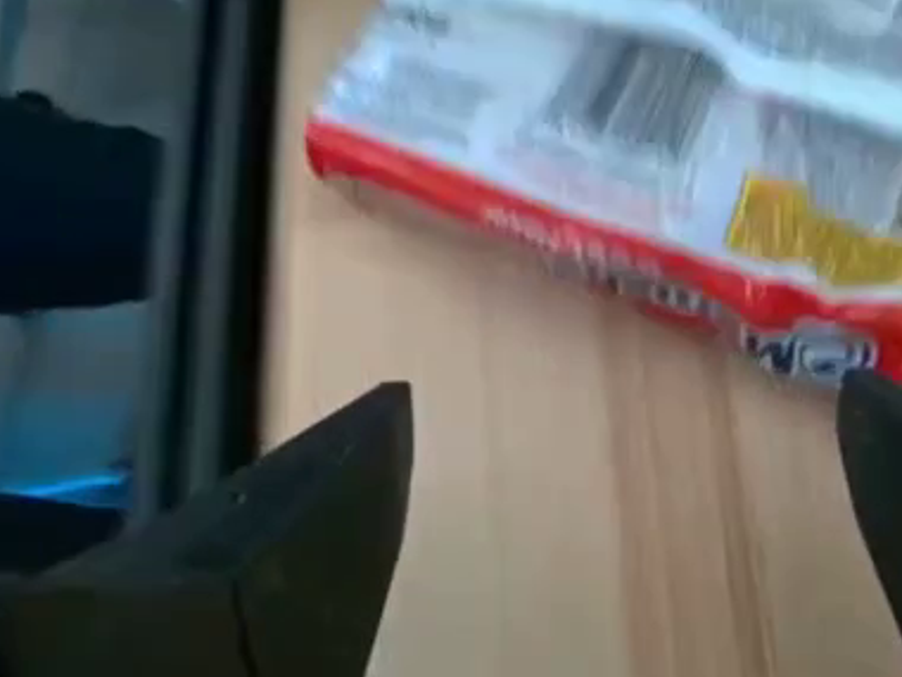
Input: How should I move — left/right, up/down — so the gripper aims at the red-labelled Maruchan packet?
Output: You point straight at the red-labelled Maruchan packet after moving 0.7 centimetres right and 4.3 centimetres up.
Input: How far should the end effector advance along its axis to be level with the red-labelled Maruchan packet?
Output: Moving straight along its axis, the tool tip reaches the level of the red-labelled Maruchan packet after 3.9 centimetres.
